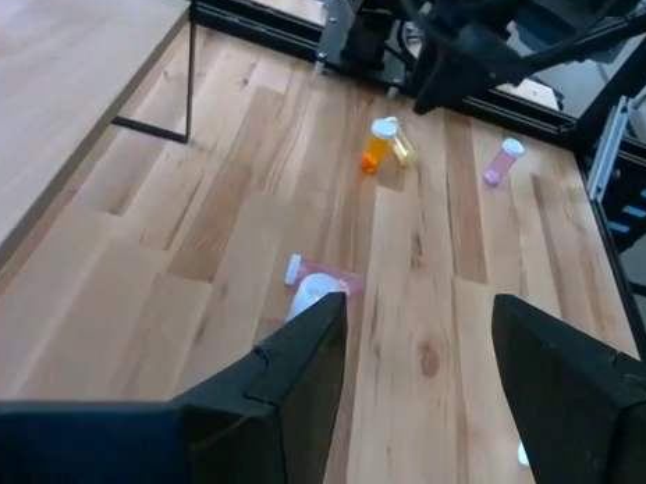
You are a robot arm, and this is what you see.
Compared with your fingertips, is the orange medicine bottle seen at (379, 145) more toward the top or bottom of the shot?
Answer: top
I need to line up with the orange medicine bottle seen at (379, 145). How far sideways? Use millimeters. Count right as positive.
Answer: -20
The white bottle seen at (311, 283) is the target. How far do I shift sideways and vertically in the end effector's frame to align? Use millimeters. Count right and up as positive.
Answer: (-68, -92)
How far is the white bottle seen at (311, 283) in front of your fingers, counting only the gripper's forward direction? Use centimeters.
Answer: 20.8
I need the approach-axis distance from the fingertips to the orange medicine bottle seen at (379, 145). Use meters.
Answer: 0.412
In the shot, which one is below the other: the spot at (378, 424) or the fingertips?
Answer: the spot at (378, 424)
